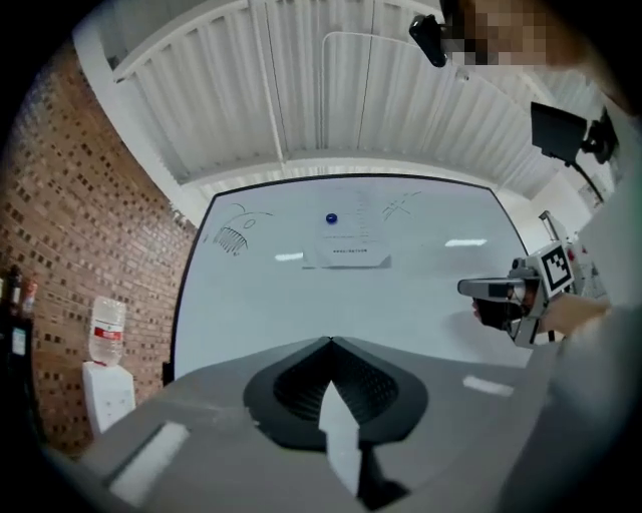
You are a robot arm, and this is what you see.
Query: Along the viewing direction, how far away is pixel (276, 282)?
Result: Pixel (276, 282) lies at roughly 324mm from the camera.
Query: Checking: how far is the paper from my camera right now?
Result: The range from the camera to the paper is 348mm.
